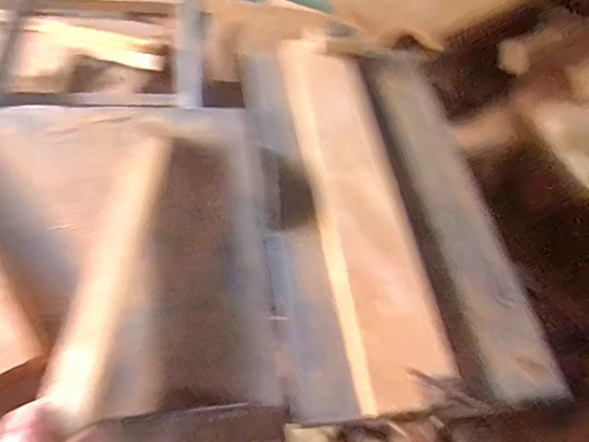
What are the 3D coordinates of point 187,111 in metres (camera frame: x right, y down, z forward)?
(-0.257, -0.262, 1.143)

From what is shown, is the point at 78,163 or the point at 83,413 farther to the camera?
the point at 78,163

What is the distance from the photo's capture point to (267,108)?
107.3cm

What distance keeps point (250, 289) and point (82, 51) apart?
1392 mm

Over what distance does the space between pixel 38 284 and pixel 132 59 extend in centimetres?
124.5

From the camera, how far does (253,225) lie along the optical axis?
83.6cm

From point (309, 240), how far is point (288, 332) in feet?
0.520

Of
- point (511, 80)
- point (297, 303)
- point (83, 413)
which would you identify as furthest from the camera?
point (511, 80)

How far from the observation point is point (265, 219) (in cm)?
83.8

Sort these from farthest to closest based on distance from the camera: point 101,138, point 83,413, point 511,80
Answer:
1. point 511,80
2. point 101,138
3. point 83,413

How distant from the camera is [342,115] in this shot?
1.002m

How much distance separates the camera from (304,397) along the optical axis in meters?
0.648

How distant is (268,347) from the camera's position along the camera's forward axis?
0.703 m

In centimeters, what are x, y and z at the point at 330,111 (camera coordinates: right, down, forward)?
(7.7, -23.4, 101.7)

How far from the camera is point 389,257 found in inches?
30.44

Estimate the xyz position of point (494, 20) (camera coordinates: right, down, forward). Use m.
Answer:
(0.531, -0.533, 1.266)

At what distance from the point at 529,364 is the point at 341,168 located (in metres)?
0.462

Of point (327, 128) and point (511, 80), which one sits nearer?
point (327, 128)

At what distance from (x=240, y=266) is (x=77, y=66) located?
1326 mm

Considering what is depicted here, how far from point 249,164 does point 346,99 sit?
11.02 inches

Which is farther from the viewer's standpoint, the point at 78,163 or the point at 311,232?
the point at 78,163

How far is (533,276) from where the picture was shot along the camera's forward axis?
3.743 feet

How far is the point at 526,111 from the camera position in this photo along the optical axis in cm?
118.8
